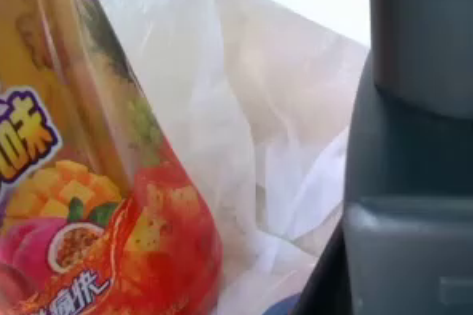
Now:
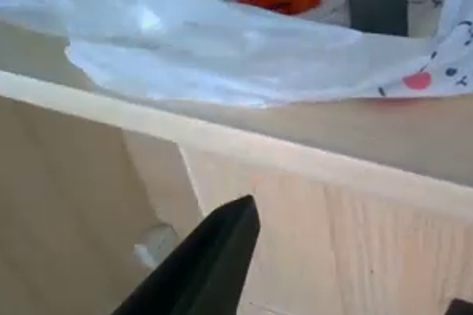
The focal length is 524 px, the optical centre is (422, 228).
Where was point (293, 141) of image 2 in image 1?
out of view
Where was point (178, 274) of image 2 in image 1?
on the gripper
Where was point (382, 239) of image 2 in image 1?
out of view
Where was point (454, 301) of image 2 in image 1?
out of view
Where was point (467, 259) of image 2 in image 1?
out of view
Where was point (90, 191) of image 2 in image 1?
hidden
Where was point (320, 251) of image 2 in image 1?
out of view
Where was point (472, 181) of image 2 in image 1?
out of view
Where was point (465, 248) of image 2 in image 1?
out of view
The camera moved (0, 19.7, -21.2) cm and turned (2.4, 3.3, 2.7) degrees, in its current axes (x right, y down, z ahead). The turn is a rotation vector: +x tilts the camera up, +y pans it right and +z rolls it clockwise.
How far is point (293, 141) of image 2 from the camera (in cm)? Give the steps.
Match in image 1: out of view, so can't triangulate
Estimated depth ≈ 25.4 cm
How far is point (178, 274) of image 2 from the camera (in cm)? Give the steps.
Match in image 1: it moves with the camera, so can't triangulate
Estimated depth ≈ 9.2 cm
